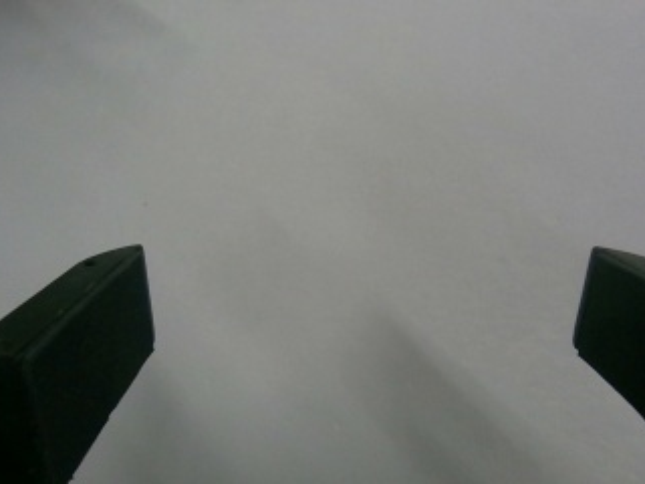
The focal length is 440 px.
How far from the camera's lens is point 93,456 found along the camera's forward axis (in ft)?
0.473

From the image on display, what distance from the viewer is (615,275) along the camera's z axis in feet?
0.277

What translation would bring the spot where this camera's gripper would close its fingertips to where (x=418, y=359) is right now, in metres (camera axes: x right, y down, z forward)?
(0.024, 0.031, 0.035)

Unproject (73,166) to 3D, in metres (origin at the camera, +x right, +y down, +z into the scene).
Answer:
(-0.113, -0.034, 0.197)

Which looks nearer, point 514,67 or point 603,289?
point 603,289

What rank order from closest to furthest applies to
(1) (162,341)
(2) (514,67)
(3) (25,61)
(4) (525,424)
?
(4) (525,424) < (1) (162,341) < (2) (514,67) < (3) (25,61)

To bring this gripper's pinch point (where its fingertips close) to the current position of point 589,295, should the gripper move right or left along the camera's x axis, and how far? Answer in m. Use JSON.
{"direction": "right", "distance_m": 0.048}

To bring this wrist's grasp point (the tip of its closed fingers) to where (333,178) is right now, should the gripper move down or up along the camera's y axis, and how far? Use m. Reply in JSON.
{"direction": "up", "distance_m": 0.035}

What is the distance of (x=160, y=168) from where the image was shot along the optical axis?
192 millimetres

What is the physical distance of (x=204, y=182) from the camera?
0.186 meters

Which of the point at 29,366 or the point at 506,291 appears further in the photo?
the point at 506,291

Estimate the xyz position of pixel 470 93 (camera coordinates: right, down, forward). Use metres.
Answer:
(0.067, -0.067, 0.198)

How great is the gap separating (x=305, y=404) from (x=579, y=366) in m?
0.090

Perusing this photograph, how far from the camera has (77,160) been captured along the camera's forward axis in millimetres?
199

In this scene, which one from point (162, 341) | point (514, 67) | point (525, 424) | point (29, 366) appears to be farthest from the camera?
point (514, 67)

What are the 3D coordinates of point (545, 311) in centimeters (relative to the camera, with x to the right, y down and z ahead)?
(7.6, 2.4, 15.0)

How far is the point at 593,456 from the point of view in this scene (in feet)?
0.431

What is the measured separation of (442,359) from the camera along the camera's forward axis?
0.146 metres

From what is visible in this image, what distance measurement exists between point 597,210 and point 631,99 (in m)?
0.063

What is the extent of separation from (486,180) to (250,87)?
0.118 m

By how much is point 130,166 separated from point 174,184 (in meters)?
0.025

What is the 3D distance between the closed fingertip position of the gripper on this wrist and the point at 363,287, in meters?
0.048

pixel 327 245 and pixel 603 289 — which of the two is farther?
pixel 327 245

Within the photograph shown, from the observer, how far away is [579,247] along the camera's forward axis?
0.159 metres

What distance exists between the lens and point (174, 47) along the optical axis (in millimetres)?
232

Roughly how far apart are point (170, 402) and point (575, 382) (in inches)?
5.28

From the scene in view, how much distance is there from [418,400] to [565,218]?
0.088m
